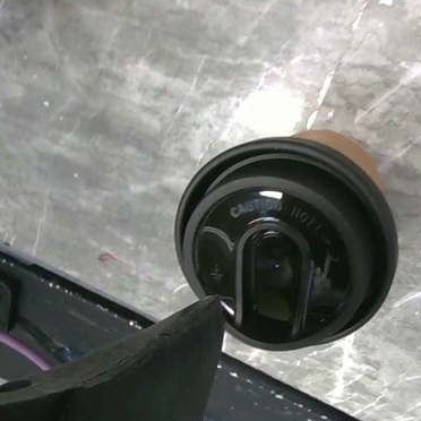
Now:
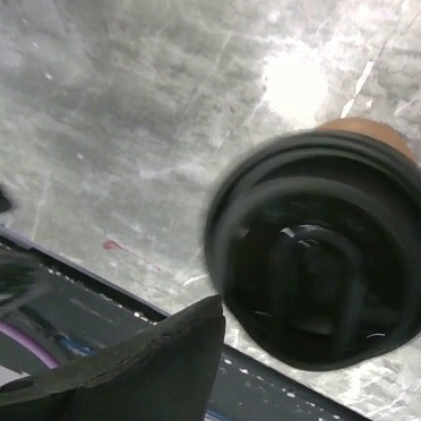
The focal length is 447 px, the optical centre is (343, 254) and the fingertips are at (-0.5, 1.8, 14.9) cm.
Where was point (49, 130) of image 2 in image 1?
[47, 152]
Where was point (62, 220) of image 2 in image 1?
[61, 235]
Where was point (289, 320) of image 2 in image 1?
[252, 307]
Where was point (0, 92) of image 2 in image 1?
[3, 120]
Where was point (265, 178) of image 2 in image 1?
[225, 180]
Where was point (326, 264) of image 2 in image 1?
[282, 255]
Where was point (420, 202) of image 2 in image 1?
[360, 196]
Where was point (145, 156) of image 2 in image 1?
[134, 172]
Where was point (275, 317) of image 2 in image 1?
[239, 303]
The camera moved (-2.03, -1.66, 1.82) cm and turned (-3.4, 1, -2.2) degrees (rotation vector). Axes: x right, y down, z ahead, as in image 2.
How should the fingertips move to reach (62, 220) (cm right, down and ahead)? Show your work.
In image 1: (61, 235)
Lens distortion: small
With the camera's turn undone = (61, 235) rotated by (3.4, -1, 2.2) degrees = (50, 197)
Shift in y = 197 - 220 = -23 px
Pixels from centre = 197 - 254 = -57 px
Depth = (focal length * move down - pixels from centre * move ahead) / shift = (447 * (-1.66) - (-57) * 1.82) / (-23) = (-742.02 - (-103.74)) / (-23) = -638.28 / (-23) = 27.8 cm
Right of the camera ~ -17.7 cm
Down from the camera ~ -2.2 cm
From the fingertips = (right, down, depth) - fingertips = (-17.7, -2.2, 27.8) - (-0.5, 1.8, 14.9) = (-17.2, -4.0, 12.9) cm
Would closing now pinch that exact spot? no
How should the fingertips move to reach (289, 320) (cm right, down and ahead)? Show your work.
In image 1: (252, 307)
Lens distortion: small
With the camera's turn undone = (252, 307) rotated by (3.4, -1, 2.2) degrees = (243, 277)
Shift in x = 243 - 289 = -46 px
Pixels from centre = 243 - 343 = -100 px
Depth = (focal length * move right - pixels from centre * move ahead) / shift = (447 * (-2.03) - (-100) * 1.82) / (-46) = (-907.41 - (-182)) / (-46) = -725.41 / (-46) = 15.8 cm
Right of the camera = (x - centre x) * depth / focal length = (289 - 343) * 15.8 / 447 = -1.9 cm
Down from the camera = (y - centre y) * depth / focal length = (320 - 254) * 15.8 / 447 = 2.3 cm
From the fingertips = (right, down, depth) - fingertips = (-1.9, 2.3, 15.8) - (-0.5, 1.8, 14.9) = (-1.4, 0.5, 0.9) cm
Would closing now pinch that exact spot? yes
